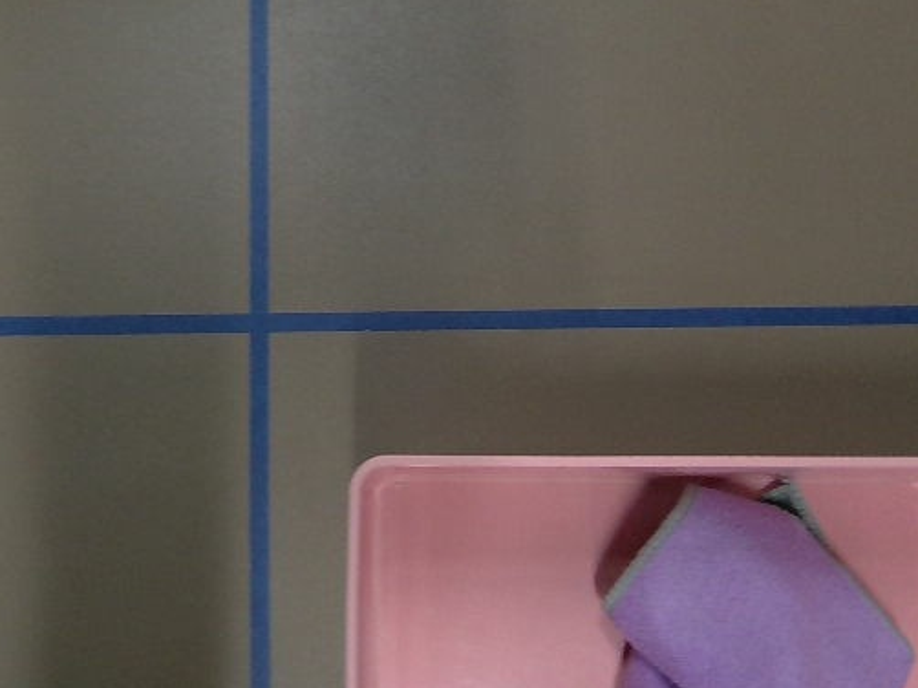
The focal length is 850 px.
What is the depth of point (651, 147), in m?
0.455
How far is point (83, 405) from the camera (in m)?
0.436
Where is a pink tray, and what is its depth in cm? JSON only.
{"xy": [483, 648], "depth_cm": 42.3}
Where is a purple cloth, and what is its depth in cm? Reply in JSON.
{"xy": [765, 676], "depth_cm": 37.7}
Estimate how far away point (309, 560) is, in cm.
42.9
